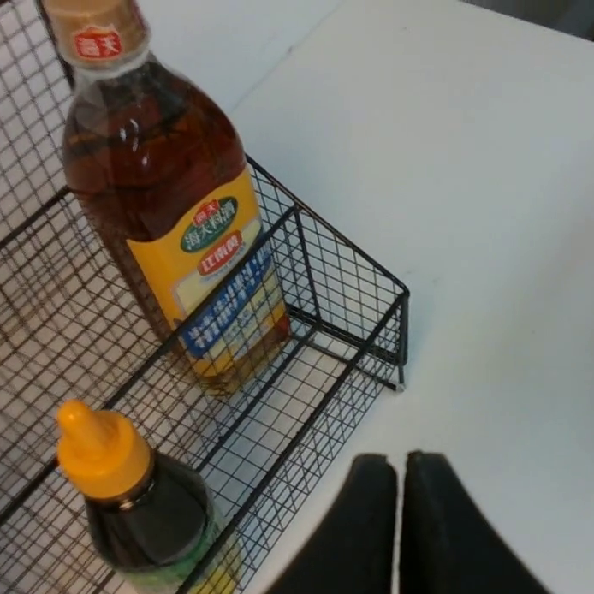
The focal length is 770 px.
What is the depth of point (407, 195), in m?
0.67
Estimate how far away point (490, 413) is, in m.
0.53
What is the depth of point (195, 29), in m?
0.61
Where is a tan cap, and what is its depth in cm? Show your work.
Pixel: (99, 26)
Endpoints: (54, 32), (148, 32)
Size in pixels = 148 − 54 = 94 px
True size ≈ 3.5 cm
Distance from the camera = focal length × true size / size in pixels = 770 × 3.5 / 94 = 28.7 cm
